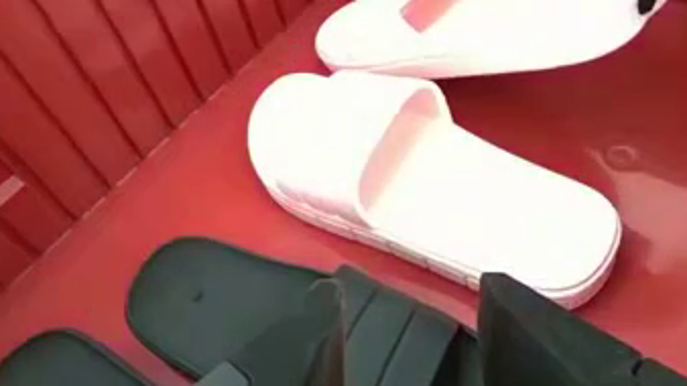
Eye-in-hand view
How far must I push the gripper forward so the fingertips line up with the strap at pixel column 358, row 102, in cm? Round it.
29 cm
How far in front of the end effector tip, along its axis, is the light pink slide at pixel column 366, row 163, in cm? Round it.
25 cm
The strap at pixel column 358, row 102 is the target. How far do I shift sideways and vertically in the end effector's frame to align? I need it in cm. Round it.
1 cm to the left; 3 cm down
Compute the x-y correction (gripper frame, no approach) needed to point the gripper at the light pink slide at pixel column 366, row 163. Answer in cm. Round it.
1 cm to the left; 5 cm down
